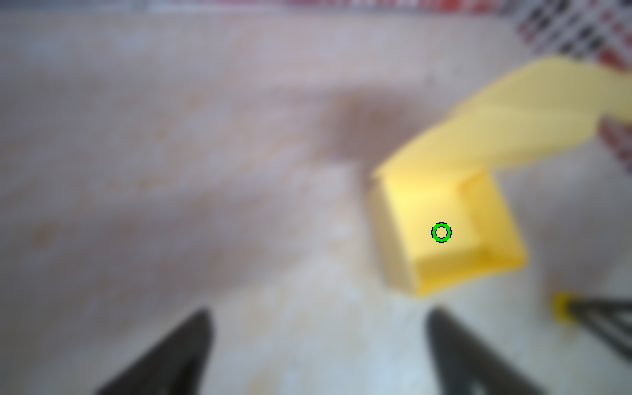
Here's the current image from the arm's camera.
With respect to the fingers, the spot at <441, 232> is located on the right.
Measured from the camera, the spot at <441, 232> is 27.3 centimeters away.
